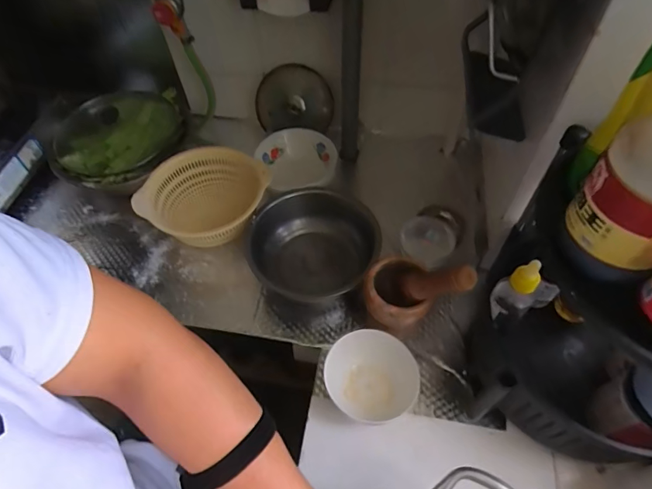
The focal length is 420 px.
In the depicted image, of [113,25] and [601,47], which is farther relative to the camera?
[113,25]

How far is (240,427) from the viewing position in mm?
341

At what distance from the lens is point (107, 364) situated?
0.971 feet

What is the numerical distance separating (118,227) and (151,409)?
22.03 inches

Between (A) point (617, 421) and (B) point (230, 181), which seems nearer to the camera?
(A) point (617, 421)

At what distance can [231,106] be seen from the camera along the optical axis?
2.954 feet

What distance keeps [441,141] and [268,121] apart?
0.37 meters

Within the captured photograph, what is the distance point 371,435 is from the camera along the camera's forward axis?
0.58 m

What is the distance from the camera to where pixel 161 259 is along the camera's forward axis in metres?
0.75

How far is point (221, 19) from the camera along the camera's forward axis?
2.499ft

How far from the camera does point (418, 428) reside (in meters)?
0.58

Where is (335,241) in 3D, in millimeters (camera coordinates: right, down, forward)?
(17, -6, 773)

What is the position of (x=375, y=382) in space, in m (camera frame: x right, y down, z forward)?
(0.071, 0.200, 0.613)

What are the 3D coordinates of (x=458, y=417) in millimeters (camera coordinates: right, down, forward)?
(186, 245, 602)

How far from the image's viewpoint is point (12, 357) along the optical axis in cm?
23.1

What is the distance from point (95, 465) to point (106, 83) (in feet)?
3.41

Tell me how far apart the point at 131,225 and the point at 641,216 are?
2.481 ft

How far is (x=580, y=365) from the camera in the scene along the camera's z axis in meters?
0.64

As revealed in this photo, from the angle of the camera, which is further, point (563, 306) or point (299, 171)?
point (299, 171)

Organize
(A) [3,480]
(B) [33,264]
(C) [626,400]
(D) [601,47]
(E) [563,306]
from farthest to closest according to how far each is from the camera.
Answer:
(E) [563,306] → (C) [626,400] → (D) [601,47] → (B) [33,264] → (A) [3,480]

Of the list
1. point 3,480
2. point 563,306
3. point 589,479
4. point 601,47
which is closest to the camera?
point 3,480

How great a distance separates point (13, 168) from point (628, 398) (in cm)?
104.3

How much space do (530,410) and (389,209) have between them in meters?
0.38
